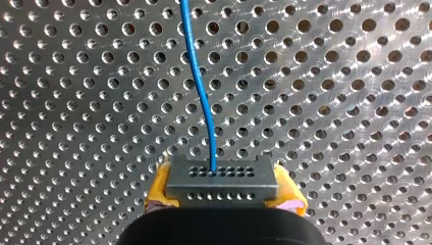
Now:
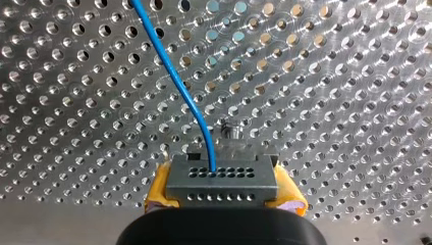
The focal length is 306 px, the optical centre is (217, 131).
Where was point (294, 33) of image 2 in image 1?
out of view
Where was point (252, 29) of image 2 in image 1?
out of view
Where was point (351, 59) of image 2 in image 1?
out of view
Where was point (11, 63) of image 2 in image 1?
out of view
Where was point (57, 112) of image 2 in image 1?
out of view
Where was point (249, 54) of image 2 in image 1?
out of view
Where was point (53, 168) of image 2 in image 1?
out of view
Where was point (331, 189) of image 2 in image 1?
out of view
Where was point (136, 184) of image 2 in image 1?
out of view
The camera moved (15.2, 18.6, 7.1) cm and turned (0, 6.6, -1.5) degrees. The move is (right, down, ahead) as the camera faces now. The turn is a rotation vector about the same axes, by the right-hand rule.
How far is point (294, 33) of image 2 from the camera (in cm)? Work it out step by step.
In image 1: out of view, so can't triangulate
Estimated depth ≈ 22.7 cm
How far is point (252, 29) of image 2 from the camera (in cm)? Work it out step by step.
In image 1: out of view, so can't triangulate
Estimated depth ≈ 22.7 cm
